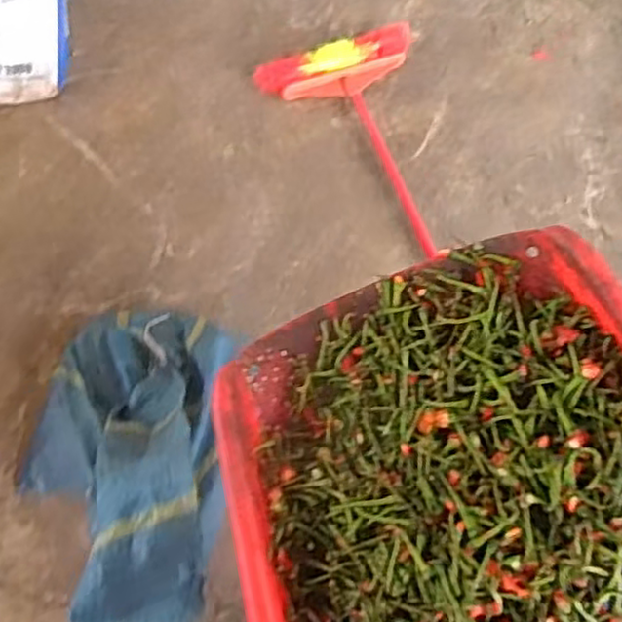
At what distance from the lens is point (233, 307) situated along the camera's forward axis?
1435 mm

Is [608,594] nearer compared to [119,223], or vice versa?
[608,594]

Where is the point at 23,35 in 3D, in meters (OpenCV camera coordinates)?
(-0.657, -0.637, 1.541)

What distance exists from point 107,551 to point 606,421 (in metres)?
0.556

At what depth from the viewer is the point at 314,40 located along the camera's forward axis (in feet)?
5.555

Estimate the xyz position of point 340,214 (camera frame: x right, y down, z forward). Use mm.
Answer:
(69, -220, 1515)

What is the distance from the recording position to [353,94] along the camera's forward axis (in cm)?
157.0

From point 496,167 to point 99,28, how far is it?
40.20 inches

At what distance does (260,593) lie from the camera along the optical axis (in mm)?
576

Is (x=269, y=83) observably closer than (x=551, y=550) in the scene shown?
No

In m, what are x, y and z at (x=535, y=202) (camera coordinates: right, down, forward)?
(0.513, -0.251, 1.522)

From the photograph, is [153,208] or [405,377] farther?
[153,208]

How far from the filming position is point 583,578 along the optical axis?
541mm

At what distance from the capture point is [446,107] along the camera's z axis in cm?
160.5

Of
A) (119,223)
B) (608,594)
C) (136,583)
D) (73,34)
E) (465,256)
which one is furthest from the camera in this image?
(73,34)

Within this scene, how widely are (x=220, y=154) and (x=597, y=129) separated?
0.888 meters

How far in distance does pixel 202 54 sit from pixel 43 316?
72.8 cm

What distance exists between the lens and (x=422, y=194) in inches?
59.49

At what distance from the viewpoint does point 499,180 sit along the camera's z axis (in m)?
1.527

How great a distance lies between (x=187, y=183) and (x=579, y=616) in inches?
47.16

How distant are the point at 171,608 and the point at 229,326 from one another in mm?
706

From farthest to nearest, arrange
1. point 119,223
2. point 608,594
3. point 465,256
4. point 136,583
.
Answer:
point 119,223 → point 136,583 → point 465,256 → point 608,594

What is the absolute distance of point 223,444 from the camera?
612 mm
